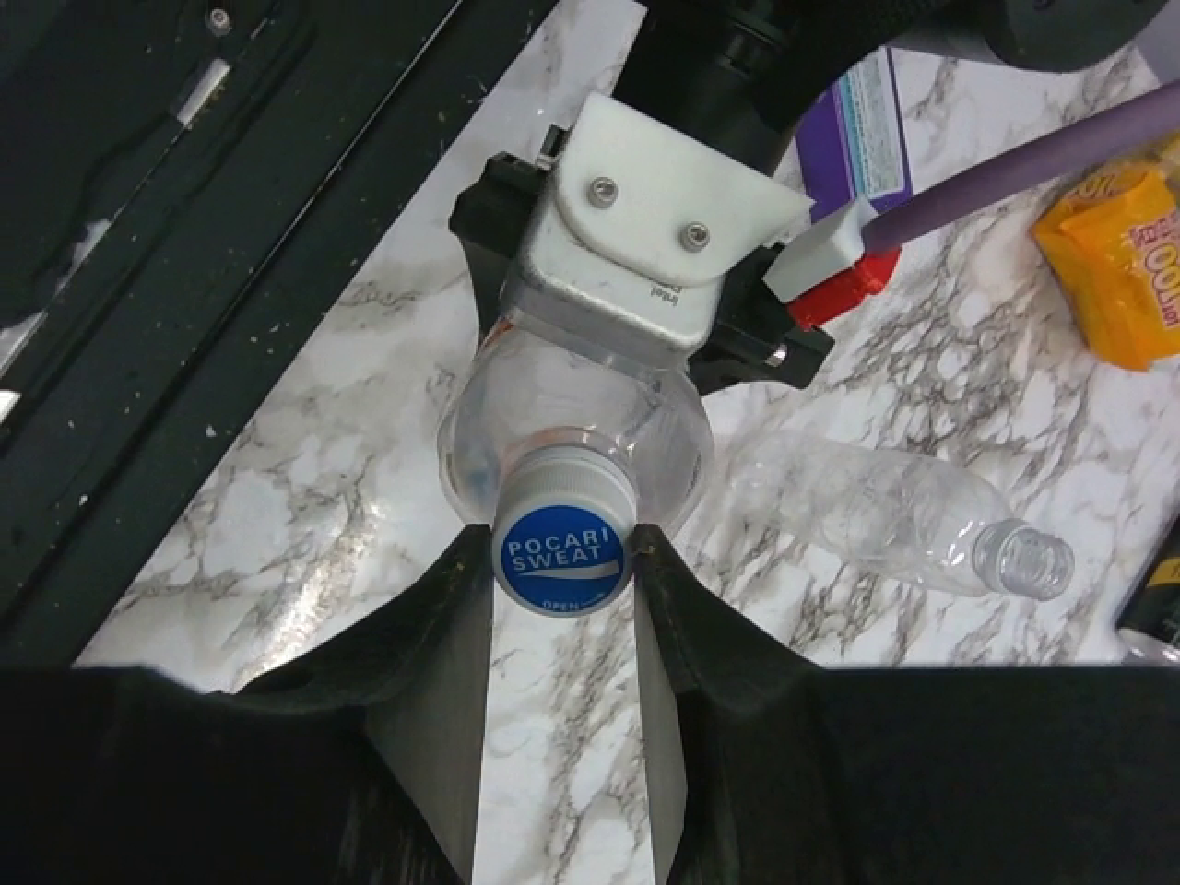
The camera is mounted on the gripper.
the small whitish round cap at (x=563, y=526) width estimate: 2.6 cm
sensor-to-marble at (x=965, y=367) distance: 53.0 cm
